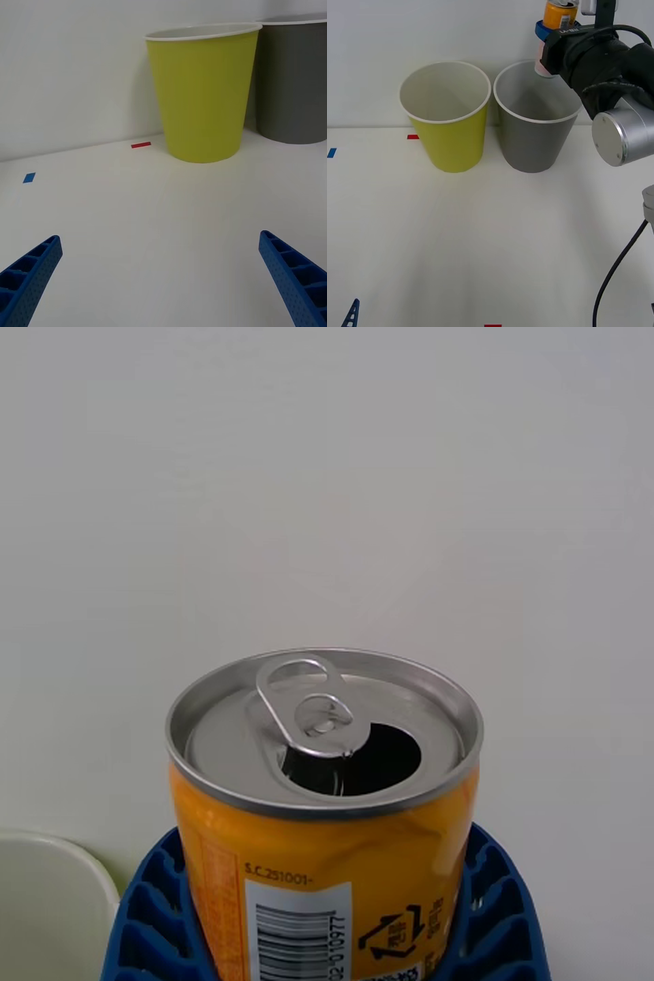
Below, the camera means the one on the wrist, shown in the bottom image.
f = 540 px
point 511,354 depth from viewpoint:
6.4 inches
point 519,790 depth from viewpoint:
8.6 inches
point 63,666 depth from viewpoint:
10.1 inches
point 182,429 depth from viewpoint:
7.7 inches
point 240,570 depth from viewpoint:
8.4 inches
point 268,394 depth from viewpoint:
7.2 inches
